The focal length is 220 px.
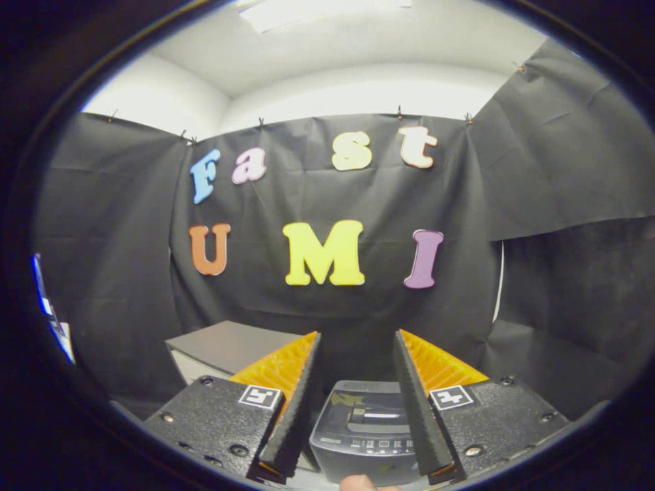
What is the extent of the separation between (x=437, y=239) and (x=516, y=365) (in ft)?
2.228

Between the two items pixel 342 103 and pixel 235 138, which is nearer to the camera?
pixel 342 103

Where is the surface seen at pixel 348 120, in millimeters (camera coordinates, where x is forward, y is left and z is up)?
(834, -70, 647)

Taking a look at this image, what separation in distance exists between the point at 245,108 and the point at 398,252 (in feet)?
4.441

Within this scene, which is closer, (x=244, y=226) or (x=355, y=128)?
(x=355, y=128)

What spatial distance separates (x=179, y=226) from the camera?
3.525 feet

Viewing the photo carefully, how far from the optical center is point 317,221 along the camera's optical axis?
0.914 meters

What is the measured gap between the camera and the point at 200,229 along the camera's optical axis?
106.0 cm

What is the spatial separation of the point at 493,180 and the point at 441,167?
238mm

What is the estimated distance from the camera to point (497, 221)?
60.5 centimetres

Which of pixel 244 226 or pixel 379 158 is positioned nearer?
pixel 379 158

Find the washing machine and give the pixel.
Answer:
[367, 437]

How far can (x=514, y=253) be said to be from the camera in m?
0.579

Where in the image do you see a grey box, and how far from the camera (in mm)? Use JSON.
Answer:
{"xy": [220, 346], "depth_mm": 477}

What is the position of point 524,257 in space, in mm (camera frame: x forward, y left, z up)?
(522, -662, -44)

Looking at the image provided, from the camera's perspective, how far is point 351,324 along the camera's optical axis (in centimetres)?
91.2

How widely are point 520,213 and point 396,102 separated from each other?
2.553ft

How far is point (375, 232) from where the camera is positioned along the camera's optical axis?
859mm

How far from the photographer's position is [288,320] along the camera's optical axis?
973 millimetres
